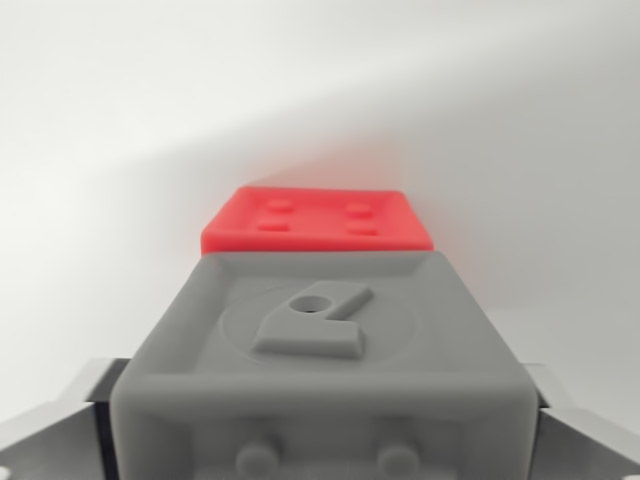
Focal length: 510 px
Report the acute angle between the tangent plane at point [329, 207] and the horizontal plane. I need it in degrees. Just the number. 87
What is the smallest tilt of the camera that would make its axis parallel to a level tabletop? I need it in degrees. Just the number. 73
